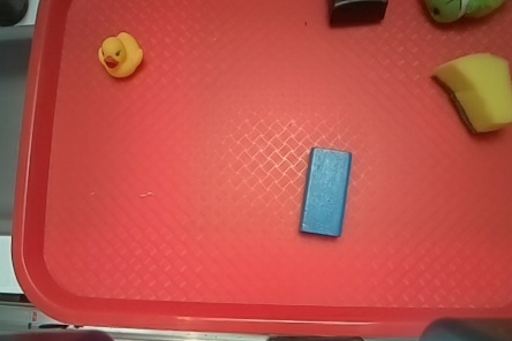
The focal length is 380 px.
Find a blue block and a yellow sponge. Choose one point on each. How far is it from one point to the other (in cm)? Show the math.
Blue block: at (324, 191), depth ≈ 26.9 cm
Yellow sponge: at (480, 90), depth ≈ 25.5 cm
Gap across the image ≈ 12.8 cm
Depth gap = 26.9 - 25.5 = 1.4 cm
Distance = sqrt(gap across the image^2 + depth gap^2) = sqrt(12.8^2 + 1.4^2) = 12.9 cm
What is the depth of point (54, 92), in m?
0.300
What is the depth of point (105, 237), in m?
0.289
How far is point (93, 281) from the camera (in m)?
0.286
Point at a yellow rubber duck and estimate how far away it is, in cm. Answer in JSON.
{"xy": [119, 55], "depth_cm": 27.8}
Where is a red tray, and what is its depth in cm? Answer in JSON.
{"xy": [290, 310], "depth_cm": 27.2}
